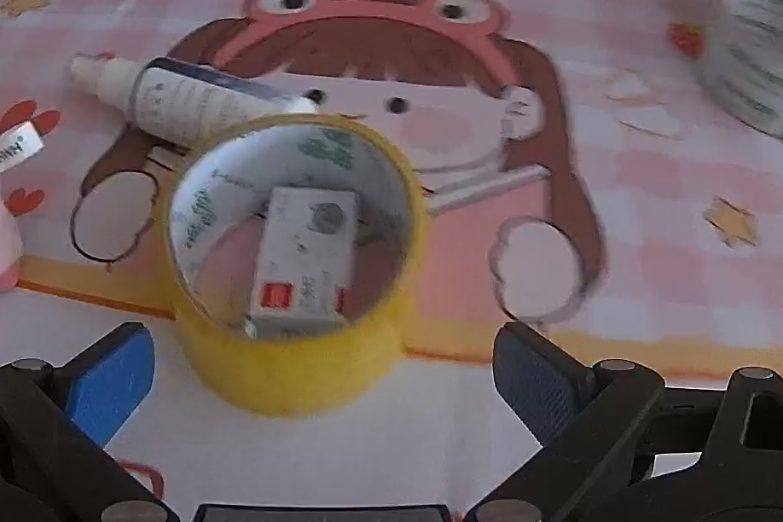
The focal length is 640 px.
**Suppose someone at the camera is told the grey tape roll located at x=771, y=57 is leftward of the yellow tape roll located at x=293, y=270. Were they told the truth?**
No

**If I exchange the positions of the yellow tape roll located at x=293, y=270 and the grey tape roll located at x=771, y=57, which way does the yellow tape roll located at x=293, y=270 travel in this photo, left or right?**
Right

